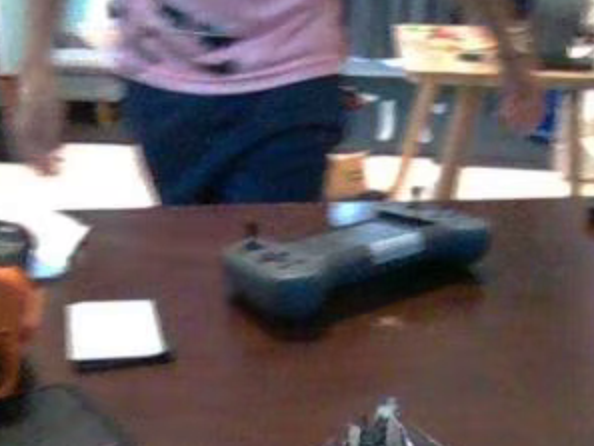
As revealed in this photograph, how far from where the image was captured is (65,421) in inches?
15.03

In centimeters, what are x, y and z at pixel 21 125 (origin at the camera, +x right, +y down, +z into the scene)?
(-31.8, -11.3, 93.4)

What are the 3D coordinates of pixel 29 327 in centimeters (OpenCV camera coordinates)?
(-13.4, 5.2, 39.6)

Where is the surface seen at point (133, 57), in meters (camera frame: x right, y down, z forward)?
(-0.199, -0.200, 0.999)

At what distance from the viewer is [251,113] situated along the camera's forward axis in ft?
3.25

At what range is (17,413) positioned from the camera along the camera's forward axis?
1.269 ft

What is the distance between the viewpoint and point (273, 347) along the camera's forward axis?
0.50 m

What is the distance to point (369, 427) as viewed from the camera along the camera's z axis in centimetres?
10.3

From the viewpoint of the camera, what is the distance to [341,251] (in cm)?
56.0

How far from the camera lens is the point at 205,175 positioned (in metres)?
1.02

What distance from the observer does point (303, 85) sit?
990 mm

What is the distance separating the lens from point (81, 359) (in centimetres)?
45.7
